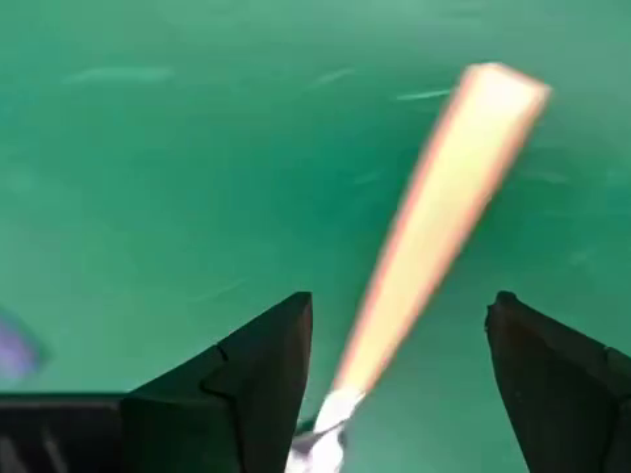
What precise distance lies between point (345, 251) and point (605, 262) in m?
0.083

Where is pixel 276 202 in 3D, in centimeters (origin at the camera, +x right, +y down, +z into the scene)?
(-1.2, -1.1, 14.3)

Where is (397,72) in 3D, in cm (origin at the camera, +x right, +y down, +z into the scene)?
(2.4, -4.8, 12.3)

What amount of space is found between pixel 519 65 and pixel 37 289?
0.619ft

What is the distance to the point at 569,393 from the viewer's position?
0.214ft

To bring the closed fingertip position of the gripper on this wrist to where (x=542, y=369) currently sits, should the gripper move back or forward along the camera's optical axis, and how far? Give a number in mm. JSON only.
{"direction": "back", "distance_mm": 33}

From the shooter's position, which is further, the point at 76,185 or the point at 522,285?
the point at 76,185

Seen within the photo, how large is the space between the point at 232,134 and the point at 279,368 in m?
0.087

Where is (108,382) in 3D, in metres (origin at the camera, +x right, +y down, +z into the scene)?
(-0.084, 0.060, 0.183)

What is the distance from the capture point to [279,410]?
78 mm

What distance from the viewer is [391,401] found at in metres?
0.156

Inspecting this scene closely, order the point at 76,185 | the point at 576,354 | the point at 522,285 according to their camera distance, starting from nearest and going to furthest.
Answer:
the point at 576,354 < the point at 522,285 < the point at 76,185

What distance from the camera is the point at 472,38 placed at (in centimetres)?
11.5

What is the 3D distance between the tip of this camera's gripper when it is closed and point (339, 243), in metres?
0.041

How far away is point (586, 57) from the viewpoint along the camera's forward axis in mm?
110

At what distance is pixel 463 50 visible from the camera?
11.7 cm

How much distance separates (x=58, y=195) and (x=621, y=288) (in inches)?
7.63

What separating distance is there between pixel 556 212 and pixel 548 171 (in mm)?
13

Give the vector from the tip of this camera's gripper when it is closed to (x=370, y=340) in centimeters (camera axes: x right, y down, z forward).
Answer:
(-0.3, 1.7, 4.0)

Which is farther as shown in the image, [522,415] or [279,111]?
[279,111]

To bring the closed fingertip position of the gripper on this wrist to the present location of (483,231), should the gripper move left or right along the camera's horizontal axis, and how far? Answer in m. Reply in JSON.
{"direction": "right", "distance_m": 0.031}

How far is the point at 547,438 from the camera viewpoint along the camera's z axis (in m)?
0.073

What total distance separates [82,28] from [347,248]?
10.9 centimetres

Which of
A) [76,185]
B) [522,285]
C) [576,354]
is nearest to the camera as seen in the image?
[576,354]

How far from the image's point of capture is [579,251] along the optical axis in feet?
0.409

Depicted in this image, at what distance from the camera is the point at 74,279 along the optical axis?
171 millimetres
